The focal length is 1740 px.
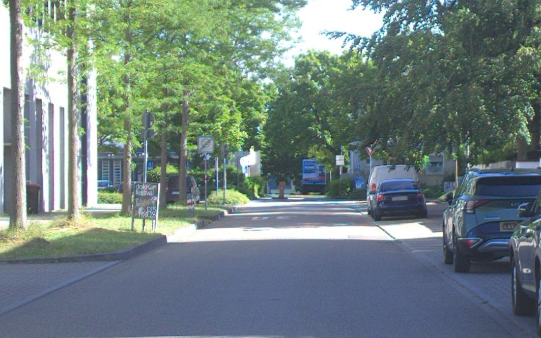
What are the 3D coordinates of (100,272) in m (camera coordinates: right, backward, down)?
(-2.70, -27.74, 1.64)

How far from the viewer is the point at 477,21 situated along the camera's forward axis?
187 ft

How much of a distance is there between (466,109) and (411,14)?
4234 millimetres

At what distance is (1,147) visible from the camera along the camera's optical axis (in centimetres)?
5441

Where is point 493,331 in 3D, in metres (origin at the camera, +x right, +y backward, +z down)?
(2.21, -17.20, 1.60)

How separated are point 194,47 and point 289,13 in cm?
1351

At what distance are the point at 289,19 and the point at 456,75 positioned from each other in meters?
22.0

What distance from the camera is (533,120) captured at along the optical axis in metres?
55.0

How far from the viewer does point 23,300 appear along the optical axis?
2138cm

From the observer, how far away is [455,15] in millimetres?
59361

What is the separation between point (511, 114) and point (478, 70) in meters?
1.83

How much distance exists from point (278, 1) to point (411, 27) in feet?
24.9

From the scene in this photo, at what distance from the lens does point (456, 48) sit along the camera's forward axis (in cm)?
5565

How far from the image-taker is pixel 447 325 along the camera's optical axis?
58.2ft

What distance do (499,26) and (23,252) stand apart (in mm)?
31139

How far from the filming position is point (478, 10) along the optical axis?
185 ft

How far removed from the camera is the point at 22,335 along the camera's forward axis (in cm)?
1701

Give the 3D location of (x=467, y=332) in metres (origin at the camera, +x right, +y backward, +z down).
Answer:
(1.94, -17.04, 1.60)
